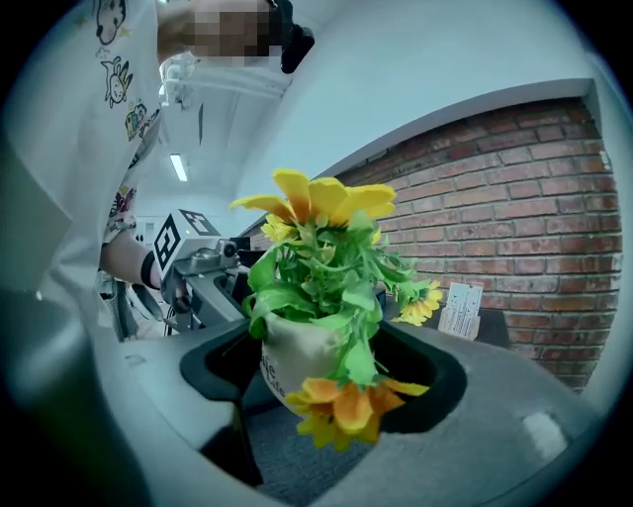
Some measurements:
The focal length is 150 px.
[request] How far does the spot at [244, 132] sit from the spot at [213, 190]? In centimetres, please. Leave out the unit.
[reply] 215.4
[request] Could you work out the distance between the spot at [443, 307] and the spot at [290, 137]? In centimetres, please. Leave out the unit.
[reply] 146.6
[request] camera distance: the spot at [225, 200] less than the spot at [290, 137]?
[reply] No
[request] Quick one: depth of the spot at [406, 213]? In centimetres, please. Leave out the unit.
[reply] 55.7
